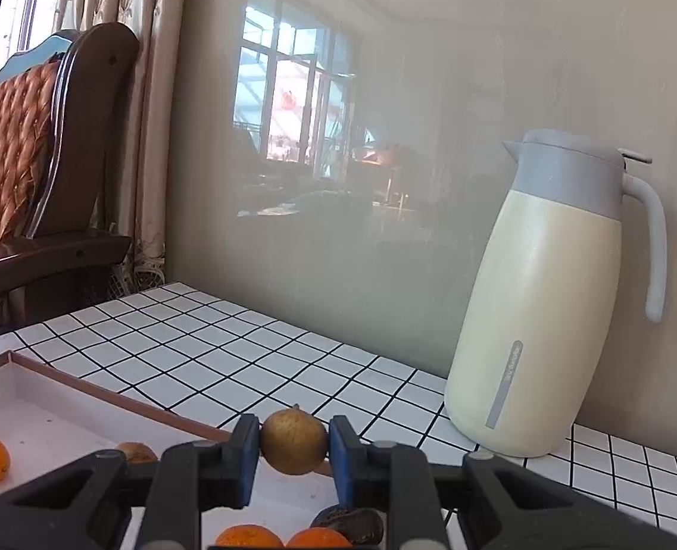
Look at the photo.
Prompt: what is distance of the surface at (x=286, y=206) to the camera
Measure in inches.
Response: 23.3 in

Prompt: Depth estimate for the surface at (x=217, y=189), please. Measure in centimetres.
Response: 64.1 cm

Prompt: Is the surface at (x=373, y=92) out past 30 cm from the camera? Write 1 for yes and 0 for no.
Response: 1

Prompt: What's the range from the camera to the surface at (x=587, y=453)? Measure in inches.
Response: 14.3 in

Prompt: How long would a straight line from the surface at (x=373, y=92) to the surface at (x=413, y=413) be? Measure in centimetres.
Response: 36.9 cm

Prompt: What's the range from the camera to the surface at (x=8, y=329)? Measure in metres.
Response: 0.520 m

